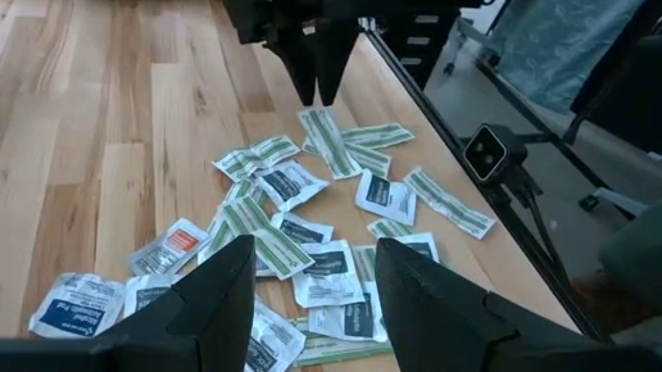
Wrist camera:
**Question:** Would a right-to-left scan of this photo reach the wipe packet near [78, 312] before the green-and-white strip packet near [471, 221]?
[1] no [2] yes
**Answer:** 1

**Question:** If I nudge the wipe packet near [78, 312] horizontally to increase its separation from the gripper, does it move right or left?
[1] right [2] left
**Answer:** 2

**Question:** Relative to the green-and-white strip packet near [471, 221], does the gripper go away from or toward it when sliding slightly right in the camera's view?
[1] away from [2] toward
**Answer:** 2

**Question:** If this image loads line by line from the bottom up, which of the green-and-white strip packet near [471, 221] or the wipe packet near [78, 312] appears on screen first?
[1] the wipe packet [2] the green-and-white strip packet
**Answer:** 1

